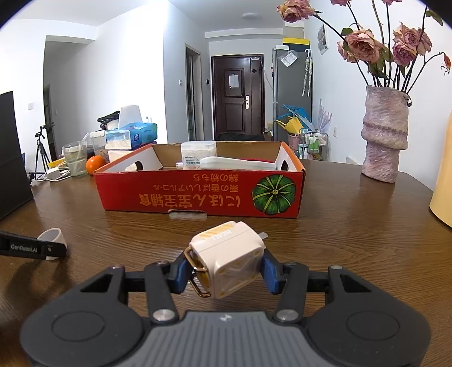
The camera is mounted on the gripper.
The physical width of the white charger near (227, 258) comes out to 0.042 m.
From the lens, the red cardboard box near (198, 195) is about 0.290 m away.
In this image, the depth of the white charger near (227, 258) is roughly 0.110 m.
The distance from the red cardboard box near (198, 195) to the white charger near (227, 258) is 0.189 m.
